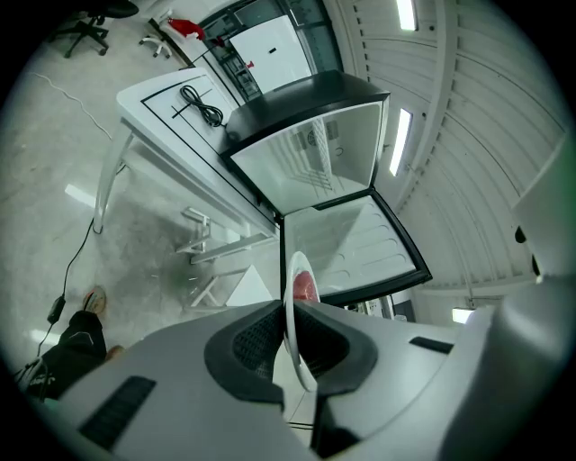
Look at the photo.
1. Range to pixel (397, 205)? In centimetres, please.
Its depth is about 266.7 cm.
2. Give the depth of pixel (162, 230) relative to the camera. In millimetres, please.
About 771 mm from the camera.
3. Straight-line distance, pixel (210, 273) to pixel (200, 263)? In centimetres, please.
About 12.5 cm, straight-line.
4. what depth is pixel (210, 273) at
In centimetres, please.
About 105.3 cm.
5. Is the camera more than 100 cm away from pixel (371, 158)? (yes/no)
no
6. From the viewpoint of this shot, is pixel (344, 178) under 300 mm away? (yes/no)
no
